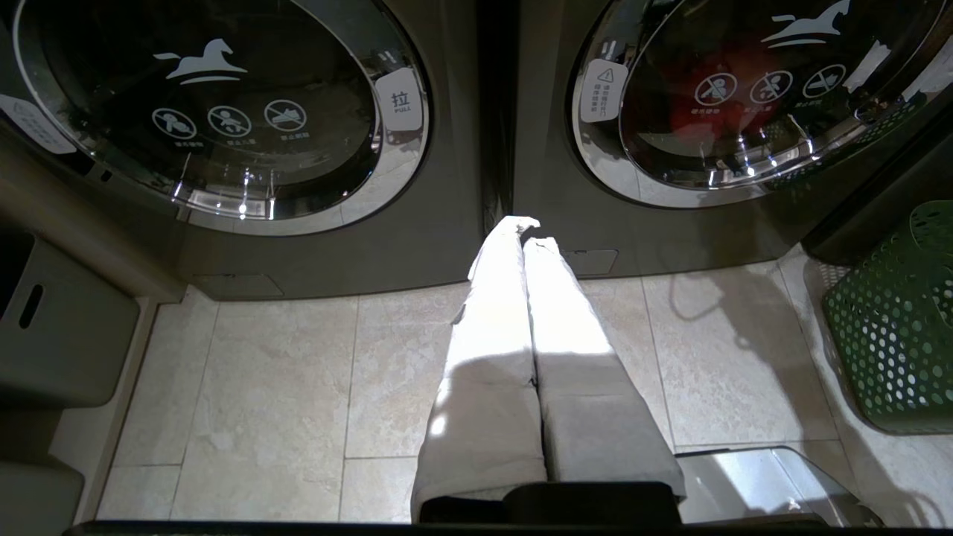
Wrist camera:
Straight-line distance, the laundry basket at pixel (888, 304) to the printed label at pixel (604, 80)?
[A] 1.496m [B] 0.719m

B

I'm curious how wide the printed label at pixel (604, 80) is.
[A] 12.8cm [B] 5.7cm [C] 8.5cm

B

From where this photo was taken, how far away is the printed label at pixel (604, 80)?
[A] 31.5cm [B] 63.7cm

B

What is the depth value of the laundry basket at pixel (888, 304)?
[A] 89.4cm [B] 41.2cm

A

